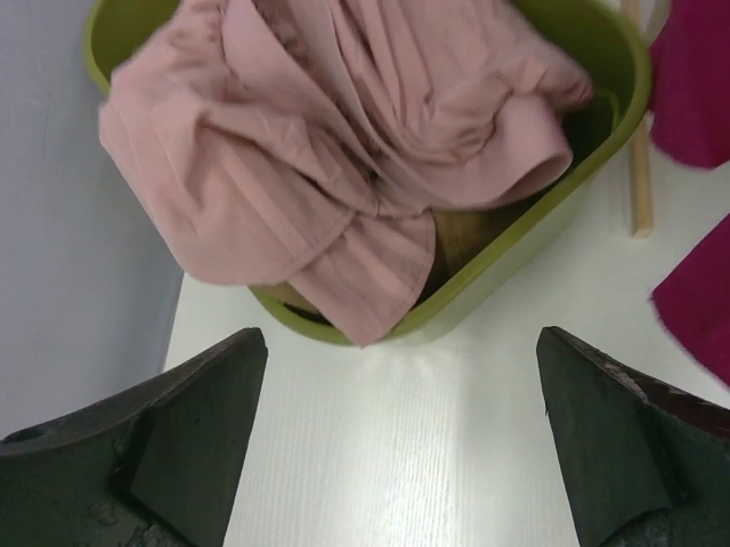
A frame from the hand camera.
in the frame, does the yellow-green plastic bin at x=595, y=34 sit left or right of the pale pink garment at x=236, y=145?
=> Right.
In the image, is the yellow-green plastic bin at x=595, y=34 down or up with respect to the pale pink garment at x=236, y=145?
=> Up.
